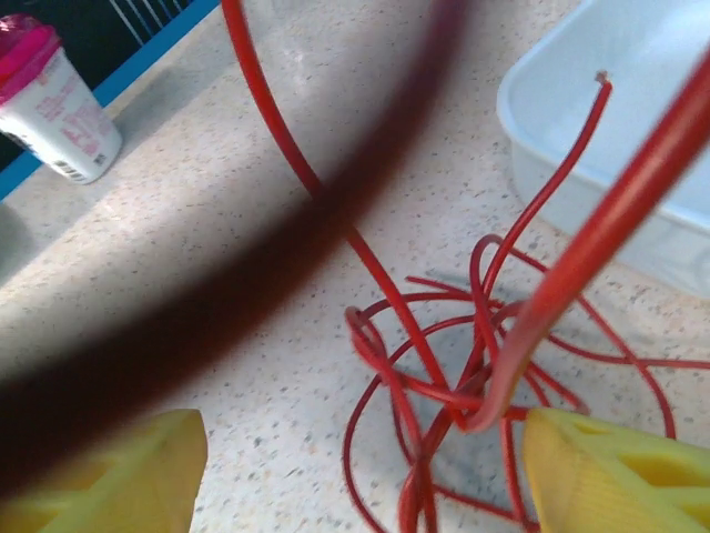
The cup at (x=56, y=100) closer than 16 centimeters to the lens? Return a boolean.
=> False
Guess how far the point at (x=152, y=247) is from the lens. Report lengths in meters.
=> Roughly 0.318 meters from the viewpoint.
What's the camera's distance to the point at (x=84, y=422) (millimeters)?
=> I'd estimate 251 millimeters.
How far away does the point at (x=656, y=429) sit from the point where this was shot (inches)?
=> It's roughly 6.9 inches from the lens.
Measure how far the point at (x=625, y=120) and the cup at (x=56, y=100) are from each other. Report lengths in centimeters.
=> Close to 40.4 centimeters.
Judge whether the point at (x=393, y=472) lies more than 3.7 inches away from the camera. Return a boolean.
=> True
